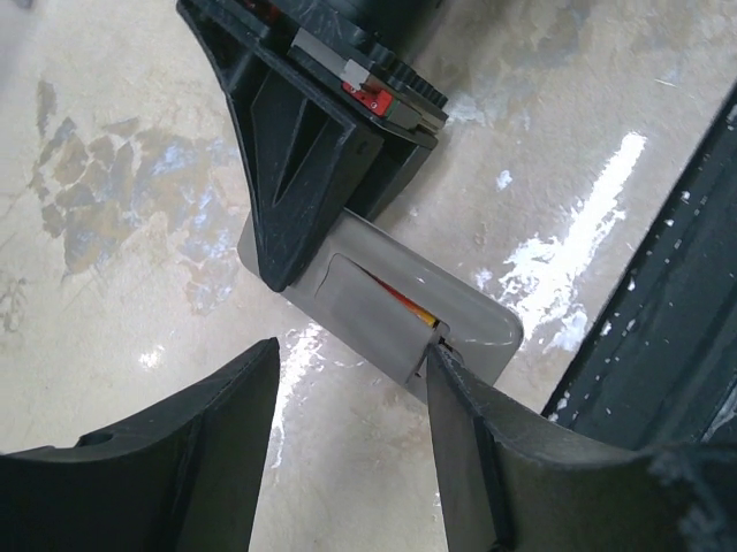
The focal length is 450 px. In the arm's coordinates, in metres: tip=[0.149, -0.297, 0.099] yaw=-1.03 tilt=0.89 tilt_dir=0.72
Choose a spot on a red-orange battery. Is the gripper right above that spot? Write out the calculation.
Red-orange battery: pixel (404, 300)
Spot straight below the gripper: (370, 343)
Offset right in the picture ≈ 0.013 m
Offset up in the picture ≈ 0.016 m
Picture right, in the arm's axes = (cos(yaw), sin(yaw)) = (cos(-1.03), sin(-1.03)) = (0.515, -0.857)
Picture up, in the arm's axes = (-sin(yaw), cos(yaw)) = (0.857, 0.515)
Move = offset right × picture right + offset up × picture up = 0.013 × (0.515, -0.857) + 0.016 × (0.857, 0.515) = (0.020, -0.003) m
Target = tip + move = (0.149, -0.297) + (0.020, -0.003) = (0.169, -0.300) m
Distance to move = √(0.020² + (-0.003)²) = 0.02022 m
Lined up (within 0.02 m)? 0.02022 ≥ 0.02, so no
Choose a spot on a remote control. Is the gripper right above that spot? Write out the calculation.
Remote control: pixel (461, 313)
Spot straight below the gripper: (370, 343)
Offset right in the picture ≈ 0.035 m
Offset up in the picture ≈ 0.013 m
Picture right, in the arm's axes = (cos(yaw), sin(yaw)) = (cos(-1.03), sin(-1.03)) = (0.515, -0.857)
Picture up, in the arm's axes = (-sin(yaw), cos(yaw)) = (0.857, 0.515)
Move = offset right × picture right + offset up × picture up = 0.035 × (0.515, -0.857) + 0.013 × (0.857, 0.515) = (0.029, -0.023) m
Target = tip + move = (0.149, -0.297) + (0.029, -0.023) = (0.178, -0.320) m
Distance to move = √(0.029² + (-0.023)²) = 0.037 m
Lined up (within 0.02 m)? 0.037 ≥ 0.02, so no
